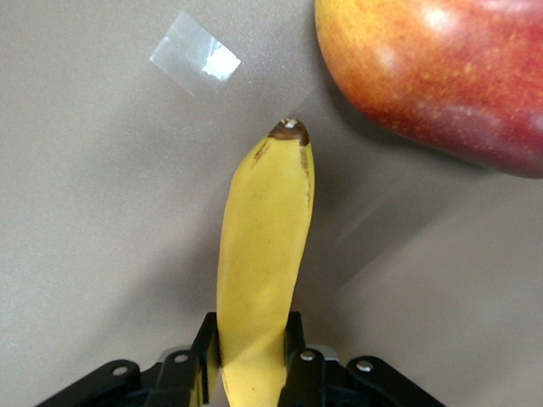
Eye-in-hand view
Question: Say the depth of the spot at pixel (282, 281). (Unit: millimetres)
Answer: 130 millimeters.

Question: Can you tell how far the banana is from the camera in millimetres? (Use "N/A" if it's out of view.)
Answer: 131 millimeters.

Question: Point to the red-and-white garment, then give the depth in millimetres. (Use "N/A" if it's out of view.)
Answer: N/A

